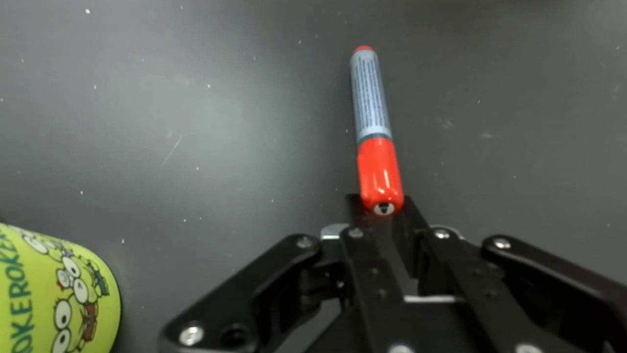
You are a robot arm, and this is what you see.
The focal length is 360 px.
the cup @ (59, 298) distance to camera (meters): 0.136
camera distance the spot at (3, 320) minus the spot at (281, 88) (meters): -0.128
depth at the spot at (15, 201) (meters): 0.201
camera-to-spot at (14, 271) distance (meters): 0.118
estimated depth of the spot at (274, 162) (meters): 0.220
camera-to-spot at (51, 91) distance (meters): 0.222
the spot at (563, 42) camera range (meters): 0.268
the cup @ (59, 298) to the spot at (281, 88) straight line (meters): 0.163
